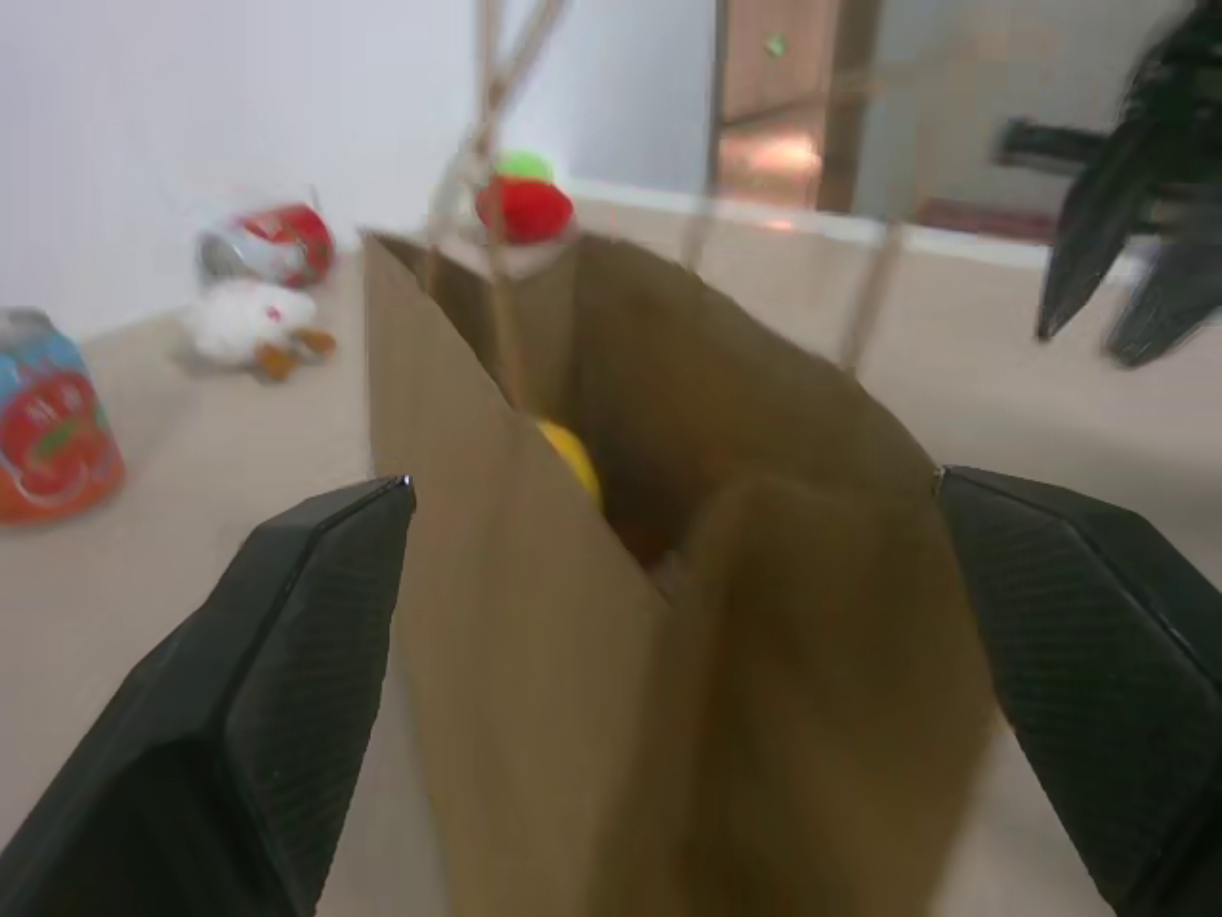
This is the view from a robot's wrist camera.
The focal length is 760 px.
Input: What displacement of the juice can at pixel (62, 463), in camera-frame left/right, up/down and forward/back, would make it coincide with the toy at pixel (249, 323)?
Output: 2.0 centimetres right / 8.9 centimetres up / 13.8 centimetres forward
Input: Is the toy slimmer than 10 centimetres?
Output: Yes
